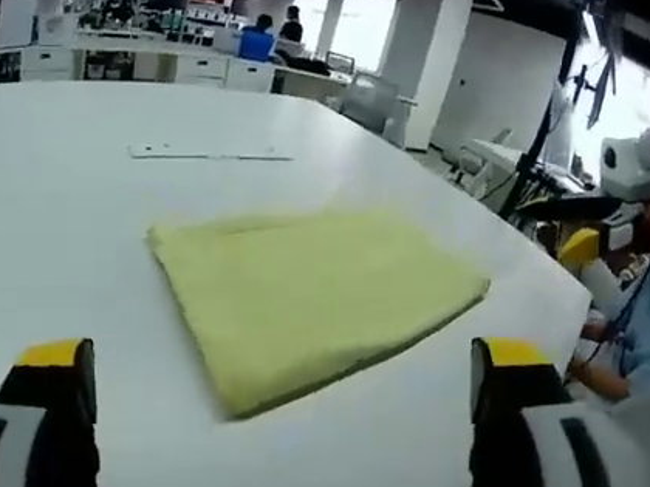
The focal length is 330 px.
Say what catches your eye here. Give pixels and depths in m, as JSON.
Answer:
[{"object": "thin strip", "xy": [211, 155], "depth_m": 0.512}, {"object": "folded yellow garment", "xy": [311, 299], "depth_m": 0.310}]

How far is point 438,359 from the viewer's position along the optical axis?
0.961 feet

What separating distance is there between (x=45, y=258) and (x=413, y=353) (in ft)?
1.174

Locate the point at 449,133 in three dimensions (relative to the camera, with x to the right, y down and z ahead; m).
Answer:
(2.102, -1.735, 4.921)

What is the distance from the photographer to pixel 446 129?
493.2 cm

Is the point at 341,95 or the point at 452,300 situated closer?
the point at 452,300

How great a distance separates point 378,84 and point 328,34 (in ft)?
12.685

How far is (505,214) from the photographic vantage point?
950mm

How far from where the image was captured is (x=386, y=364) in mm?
273

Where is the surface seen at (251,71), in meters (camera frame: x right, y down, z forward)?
(-0.542, -1.319, 2.231)

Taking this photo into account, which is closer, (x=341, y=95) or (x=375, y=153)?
(x=375, y=153)

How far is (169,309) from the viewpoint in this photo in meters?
0.244

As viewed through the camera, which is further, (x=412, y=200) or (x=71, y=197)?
(x=412, y=200)

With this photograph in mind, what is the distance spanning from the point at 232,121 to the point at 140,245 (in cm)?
50.7

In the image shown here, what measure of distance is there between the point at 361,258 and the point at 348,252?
1.7 centimetres

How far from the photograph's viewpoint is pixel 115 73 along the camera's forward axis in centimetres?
338.5

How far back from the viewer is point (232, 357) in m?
0.229

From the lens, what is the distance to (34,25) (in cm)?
107.3
